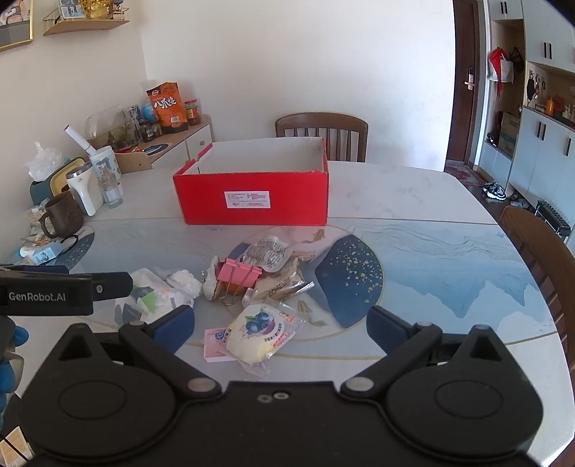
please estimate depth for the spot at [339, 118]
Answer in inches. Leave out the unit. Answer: 45
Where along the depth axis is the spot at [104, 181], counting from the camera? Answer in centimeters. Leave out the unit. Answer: 63
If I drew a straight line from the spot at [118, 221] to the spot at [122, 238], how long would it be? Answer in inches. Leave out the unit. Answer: 4
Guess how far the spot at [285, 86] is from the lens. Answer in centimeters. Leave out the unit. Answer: 115
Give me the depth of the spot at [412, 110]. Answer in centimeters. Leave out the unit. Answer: 112
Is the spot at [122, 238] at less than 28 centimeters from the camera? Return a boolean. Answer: False
